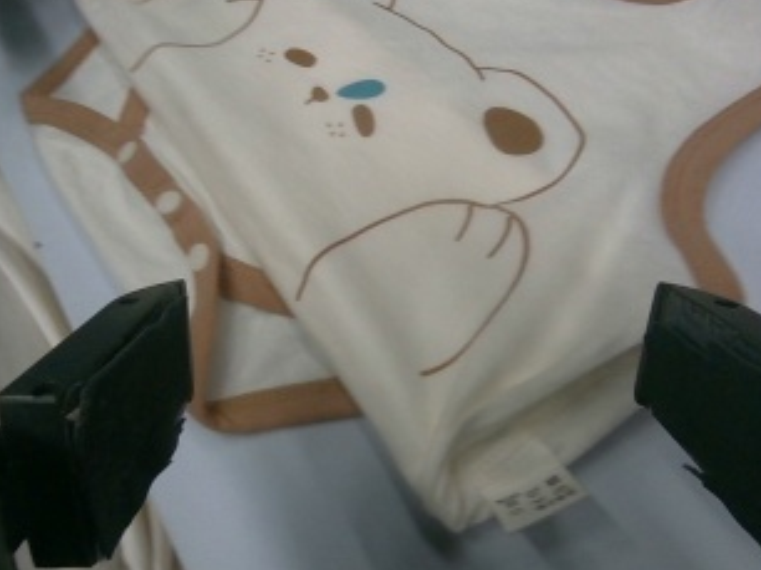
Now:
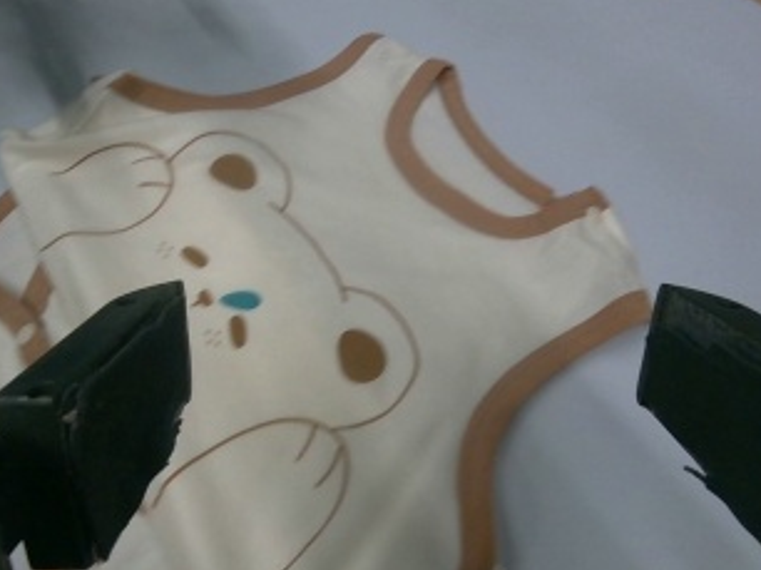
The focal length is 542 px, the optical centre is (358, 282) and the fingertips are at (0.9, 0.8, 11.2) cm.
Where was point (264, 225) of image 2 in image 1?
[373, 19]
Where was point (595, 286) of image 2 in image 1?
out of view
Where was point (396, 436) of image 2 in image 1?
[576, 200]
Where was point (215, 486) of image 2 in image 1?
[366, 269]
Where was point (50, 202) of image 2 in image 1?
[135, 25]
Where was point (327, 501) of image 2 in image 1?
[508, 266]
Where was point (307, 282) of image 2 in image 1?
[434, 66]
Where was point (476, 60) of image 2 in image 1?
out of view
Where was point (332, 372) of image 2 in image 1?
[481, 150]
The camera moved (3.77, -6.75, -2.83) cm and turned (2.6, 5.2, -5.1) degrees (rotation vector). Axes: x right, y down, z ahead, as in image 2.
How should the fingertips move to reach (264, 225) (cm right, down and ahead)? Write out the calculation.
In image 1: (373, 19)
Lens distortion: small
With the camera's turn undone = (373, 19) rotated by (-2.6, -5.2, 5.1) degrees = (346, 49)
Disparity in y = 49 - 225 = -176 px
Pixels from centre = 49 - 282 = -233 px
Depth = (focal length · move down - pixels from centre · move ahead) / disparity = (542 · (-6.75) - (-233) · (-2.83)) / (-176) = (-3658.5 - 659.39) / (-176) = -4317.89 / (-176) = 24.5 cm
Right of the camera = (x - centre x) · depth / focal length = (264 - 358) · 24.5 / 542 = -4.2 cm
Down from the camera = (y - centre y) · depth / focal length = (225 - 282) · 24.5 / 542 = -2.6 cm
Offset = (right, down, depth) - fingertips = (-4.2, -2.6, 24.5) - (0.9, 0.8, 11.2) = (-5.1, -3.4, 13.3) cm
If I closed now, would that point be between the fingertips? no
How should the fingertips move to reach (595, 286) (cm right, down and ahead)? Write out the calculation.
In image 1: out of view, so can't triangulate
Estimated depth ≈ 23.2 cm
Right of the camera = (x - centre x) · depth / focal length = (595 - 358) · 23.2 / 542 = 10.1 cm
Down from the camera = (y - centre y) · depth / focal length = (286 - 282) · 23.2 / 542 = 0.2 cm
Offset = (right, down, depth) - fingertips = (10.1, 0.2, 23.2) - (0.9, 0.8, 11.2) = (9.2, -0.6, 12.0) cm
If I closed now, would that point be between the fingertips? no
